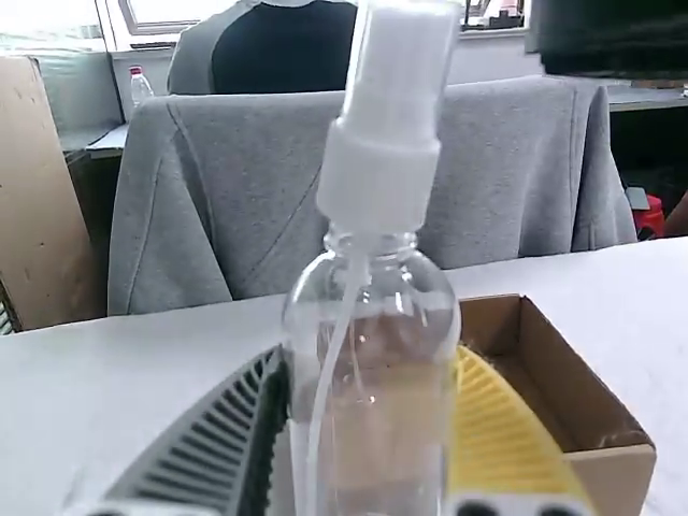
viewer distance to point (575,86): 50 cm
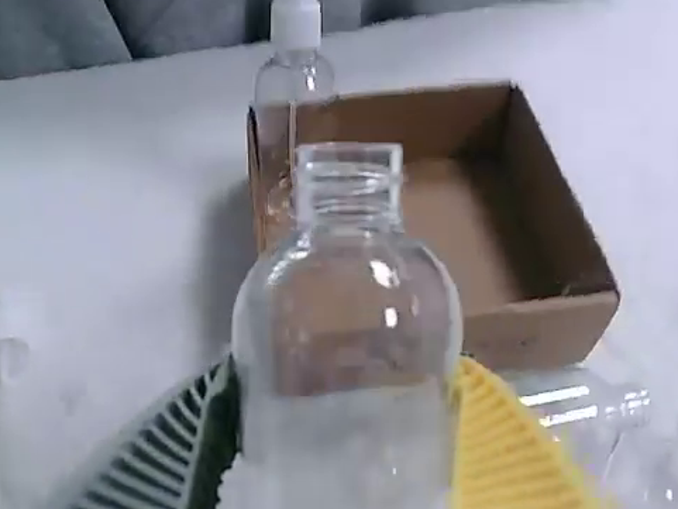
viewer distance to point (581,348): 31 cm
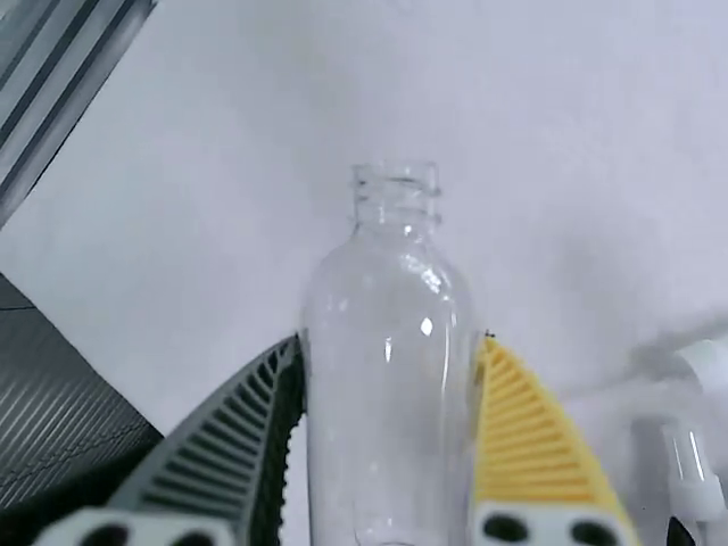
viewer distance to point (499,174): 29 cm
